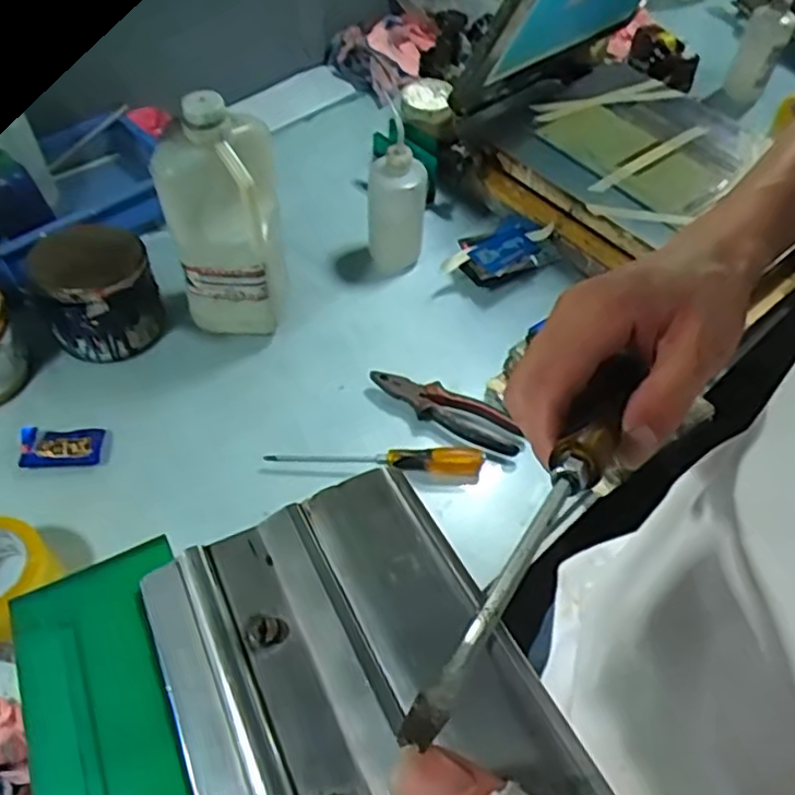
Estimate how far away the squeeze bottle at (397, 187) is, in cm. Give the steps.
Opposite edges: (399, 97), (380, 275)
Physical size parallel to the image plane ~ 23.4 cm
Size in the image = sqrt((399 - 380)**2 + (275 - 97)**2) = 179 px
Focal length ~ 710 px
Depth = focal length * physical size / size in the image = 710 * 23.4 / 179 = 92.8 cm
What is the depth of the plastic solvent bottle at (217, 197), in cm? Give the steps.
Opposite edges: (204, 89), (229, 335)
Physical size parallel to the image plane ~ 28.3 cm
Size in the image = sqrt((229 - 204)**2 + (335 - 89)**2) = 247 px
Depth = focal length * physical size / size in the image = 710 * 28.3 / 247 = 81.3 cm
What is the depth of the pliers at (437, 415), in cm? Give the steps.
Opposite edges: (369, 375), (520, 452)
Physical size parallel to the image plane ~ 19.8 cm
Size in the image = sqrt((520 - 369)**2 + (452 - 375)**2) = 169 px
Depth = focal length * physical size / size in the image = 710 * 19.8 / 169 = 83.2 cm
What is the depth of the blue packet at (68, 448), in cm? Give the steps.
Opposite edges: (19, 445), (105, 447)
Physical size parallel to the image plane ~ 9.7 cm
Size in the image = sqrt((105 - 19)**2 + (447 - 445)**2) = 86 px
Depth = focal length * physical size / size in the image = 710 * 9.7 / 86 = 80.1 cm
